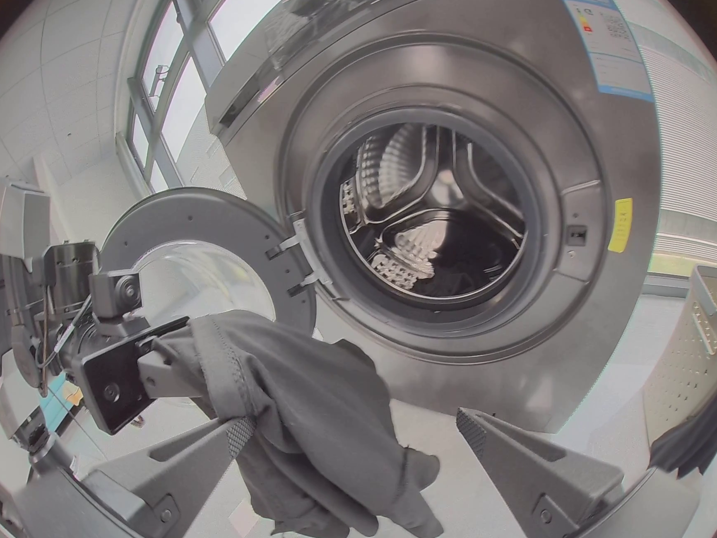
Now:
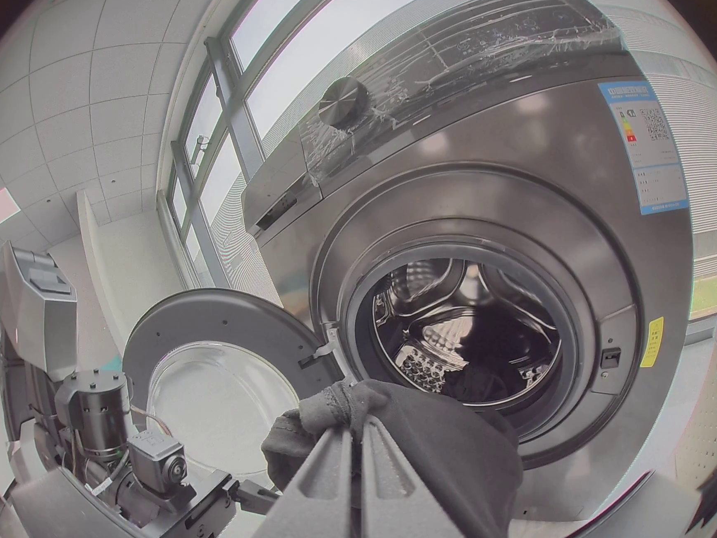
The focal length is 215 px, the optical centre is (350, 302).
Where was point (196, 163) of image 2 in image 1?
[155, 94]
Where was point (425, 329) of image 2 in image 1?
[398, 236]
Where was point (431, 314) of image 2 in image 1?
[404, 219]
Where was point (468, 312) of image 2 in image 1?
[441, 216]
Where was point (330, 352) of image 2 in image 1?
[297, 244]
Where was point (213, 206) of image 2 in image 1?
[177, 141]
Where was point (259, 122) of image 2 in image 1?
[224, 45]
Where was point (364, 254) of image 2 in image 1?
[327, 131]
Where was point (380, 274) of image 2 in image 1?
[342, 147]
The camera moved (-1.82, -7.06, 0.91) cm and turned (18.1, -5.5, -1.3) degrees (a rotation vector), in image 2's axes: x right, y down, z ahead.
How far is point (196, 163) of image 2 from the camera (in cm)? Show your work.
Match in image 1: (155, 94)
Lens distortion: too large to triangulate
Depth ≈ 161.8 cm
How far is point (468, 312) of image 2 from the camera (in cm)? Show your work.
Match in image 1: (441, 216)
Lens distortion: too large to triangulate
Depth ≈ 49.6 cm
